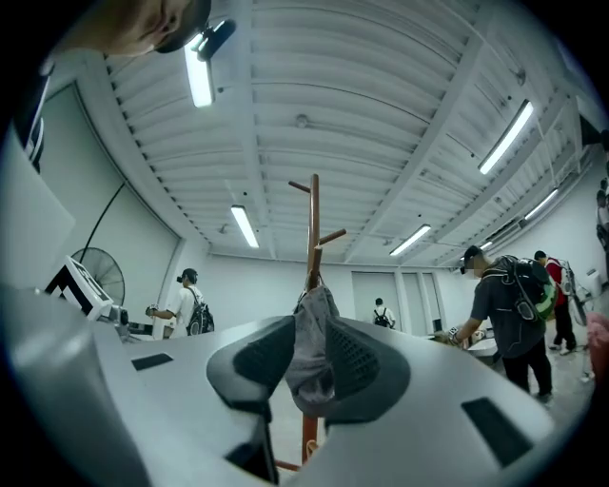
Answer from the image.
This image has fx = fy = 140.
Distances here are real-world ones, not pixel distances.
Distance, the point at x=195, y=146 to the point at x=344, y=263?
The vector from the point at x=195, y=146 to the point at x=344, y=263 has a length of 4.68 meters.

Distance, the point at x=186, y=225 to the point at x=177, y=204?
The vector from the point at x=186, y=225 to the point at x=177, y=204 has a length of 0.70 meters.

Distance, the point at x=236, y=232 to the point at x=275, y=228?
The vector from the point at x=236, y=232 to the point at x=275, y=228 has a length of 1.17 meters.

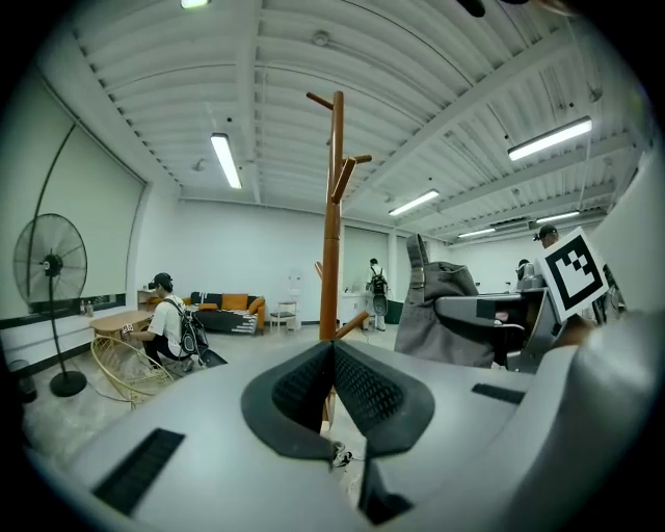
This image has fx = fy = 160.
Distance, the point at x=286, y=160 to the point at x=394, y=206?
The vector from the point at x=286, y=160 to the point at x=394, y=206 has a length of 3.09 meters.

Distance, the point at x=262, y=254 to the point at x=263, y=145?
The vector from the point at x=262, y=254 to the point at x=263, y=145 has a length of 2.54 meters.

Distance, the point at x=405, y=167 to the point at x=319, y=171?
The vector from the point at x=405, y=167 to the point at x=319, y=171 has a length of 1.70 meters.

